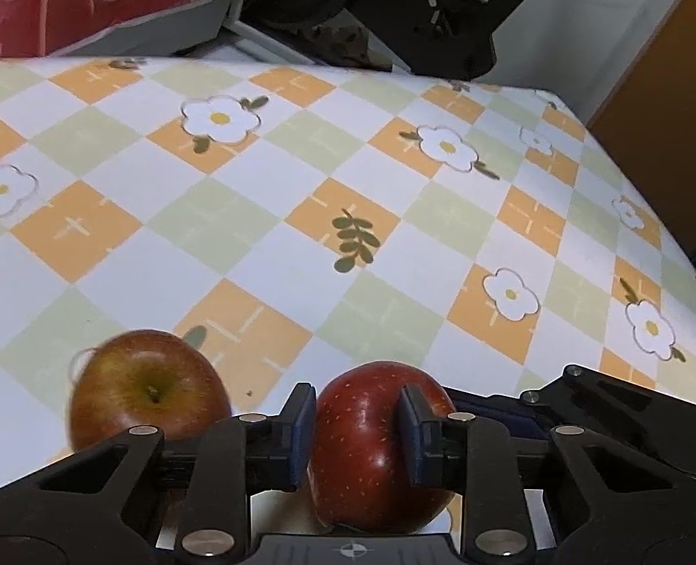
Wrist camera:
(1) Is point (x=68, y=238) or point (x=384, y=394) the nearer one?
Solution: point (x=384, y=394)
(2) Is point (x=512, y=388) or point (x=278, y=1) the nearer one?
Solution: point (x=512, y=388)
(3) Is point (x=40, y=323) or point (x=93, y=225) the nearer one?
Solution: point (x=40, y=323)
